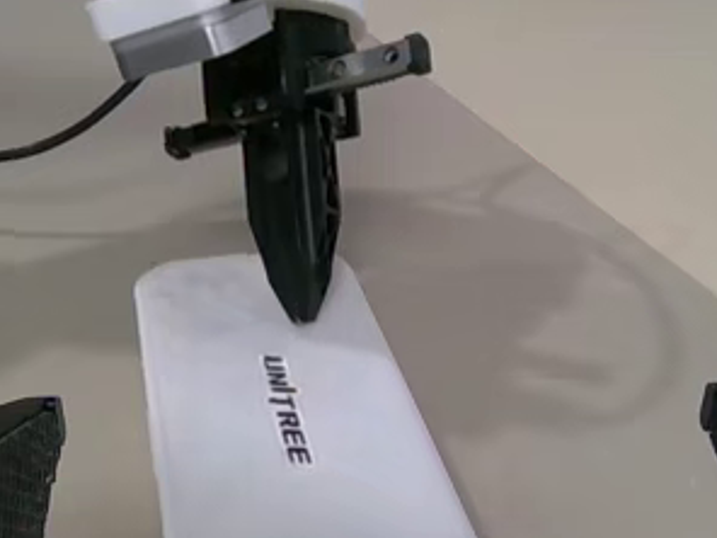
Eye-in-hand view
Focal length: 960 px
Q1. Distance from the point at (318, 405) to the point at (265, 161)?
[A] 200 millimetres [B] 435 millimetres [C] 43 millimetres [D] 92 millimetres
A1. D

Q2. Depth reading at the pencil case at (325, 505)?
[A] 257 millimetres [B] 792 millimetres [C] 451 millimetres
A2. A

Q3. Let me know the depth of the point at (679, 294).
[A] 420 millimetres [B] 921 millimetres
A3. A

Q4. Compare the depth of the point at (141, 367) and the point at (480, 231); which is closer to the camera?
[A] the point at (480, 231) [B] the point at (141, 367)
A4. B

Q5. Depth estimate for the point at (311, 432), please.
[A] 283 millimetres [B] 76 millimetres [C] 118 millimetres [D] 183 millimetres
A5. A

